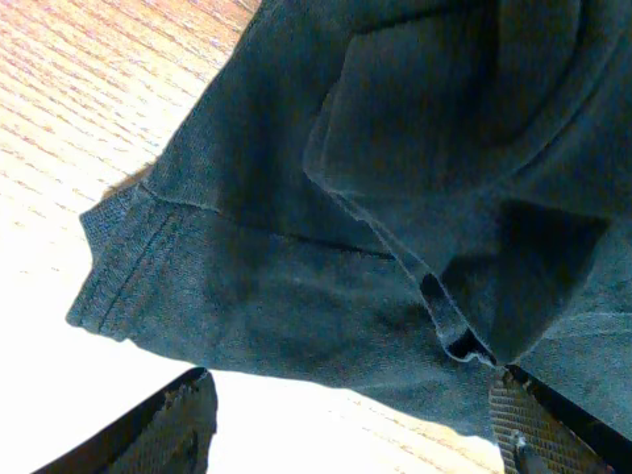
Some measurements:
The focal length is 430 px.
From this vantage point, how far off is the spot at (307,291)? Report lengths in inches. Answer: 5.0 inches
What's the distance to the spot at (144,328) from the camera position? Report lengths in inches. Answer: 5.3 inches
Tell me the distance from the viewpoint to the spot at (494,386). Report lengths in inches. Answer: 3.6 inches
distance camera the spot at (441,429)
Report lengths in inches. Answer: 5.7 inches
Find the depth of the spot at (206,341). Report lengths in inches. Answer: 5.3 inches
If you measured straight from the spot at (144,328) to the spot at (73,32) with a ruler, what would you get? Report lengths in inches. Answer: 3.2 inches
